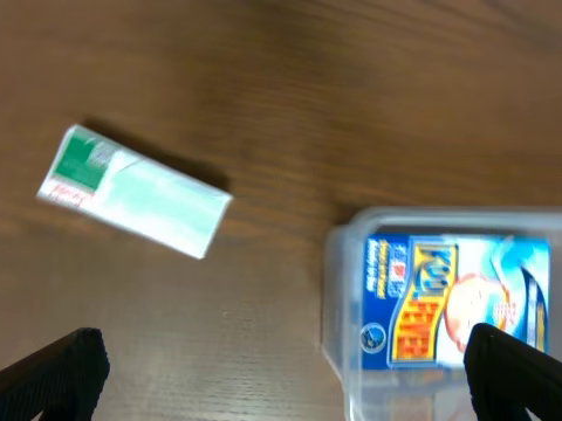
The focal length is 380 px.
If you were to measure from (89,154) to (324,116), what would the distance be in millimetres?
182

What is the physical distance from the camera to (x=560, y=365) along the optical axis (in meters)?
0.070

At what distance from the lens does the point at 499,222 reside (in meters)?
0.336

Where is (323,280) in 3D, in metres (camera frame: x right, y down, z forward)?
(0.035, 0.057, 0.310)

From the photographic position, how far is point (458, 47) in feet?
1.113

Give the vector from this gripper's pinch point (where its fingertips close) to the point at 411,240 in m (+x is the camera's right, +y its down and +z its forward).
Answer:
(0.098, -0.012, 0.185)

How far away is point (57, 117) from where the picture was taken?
0.284 meters

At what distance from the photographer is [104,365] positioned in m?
0.098

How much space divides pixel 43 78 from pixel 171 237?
0.158 metres

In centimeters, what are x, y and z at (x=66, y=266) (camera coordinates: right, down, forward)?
(-16.0, 4.1, 28.0)

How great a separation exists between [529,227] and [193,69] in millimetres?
321

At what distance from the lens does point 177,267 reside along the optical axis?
292 millimetres

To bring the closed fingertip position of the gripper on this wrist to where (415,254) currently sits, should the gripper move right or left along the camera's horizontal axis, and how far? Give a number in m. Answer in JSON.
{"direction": "right", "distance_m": 0.101}

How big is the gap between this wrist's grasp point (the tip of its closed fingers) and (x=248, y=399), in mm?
232

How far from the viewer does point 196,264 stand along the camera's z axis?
29.5cm

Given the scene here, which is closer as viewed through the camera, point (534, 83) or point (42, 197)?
point (42, 197)

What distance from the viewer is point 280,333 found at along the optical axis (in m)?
0.302

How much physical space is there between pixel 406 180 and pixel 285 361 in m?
0.181

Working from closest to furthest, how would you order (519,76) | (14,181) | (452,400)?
(14,181) → (452,400) → (519,76)

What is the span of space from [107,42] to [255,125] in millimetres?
131

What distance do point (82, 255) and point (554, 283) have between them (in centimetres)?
40.0

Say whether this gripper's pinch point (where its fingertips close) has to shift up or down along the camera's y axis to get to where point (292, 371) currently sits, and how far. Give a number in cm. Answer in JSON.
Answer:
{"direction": "down", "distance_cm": 9.4}

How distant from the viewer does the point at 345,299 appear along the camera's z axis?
282 millimetres

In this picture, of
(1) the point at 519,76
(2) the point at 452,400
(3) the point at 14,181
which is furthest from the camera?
(1) the point at 519,76

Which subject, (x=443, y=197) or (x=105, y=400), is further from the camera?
(x=443, y=197)

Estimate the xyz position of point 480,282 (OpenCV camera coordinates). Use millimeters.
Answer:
(154, 55, 292)

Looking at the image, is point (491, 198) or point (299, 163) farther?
point (491, 198)
